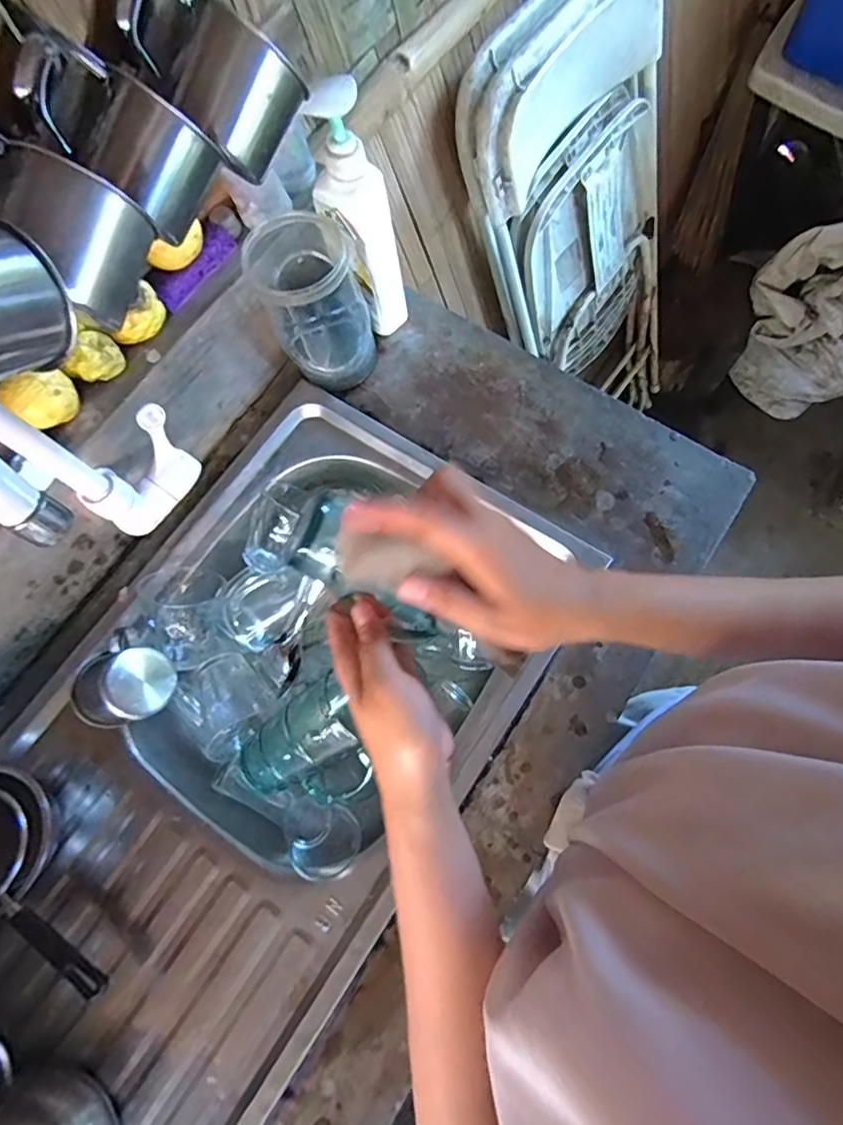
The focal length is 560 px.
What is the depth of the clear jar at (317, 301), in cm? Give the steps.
Endpoints: (274, 218), (361, 383)
True span ~ 19.3 cm
Span in pixels = sqrt((361 - 274)**2 + (383 - 218)**2) = 187 px
Depth = focal length * true span / span in pixels = 560 * 19.3 / 187 = 57.8 cm
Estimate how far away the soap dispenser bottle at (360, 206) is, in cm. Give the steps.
Endpoints: (320, 80), (385, 337)
True span ~ 25.9 cm
Span in pixels = sqrt((385 - 320)**2 + (337 - 80)**2) = 265 px
Depth = focal length * true span / span in pixels = 560 * 25.9 / 265 = 54.7 cm
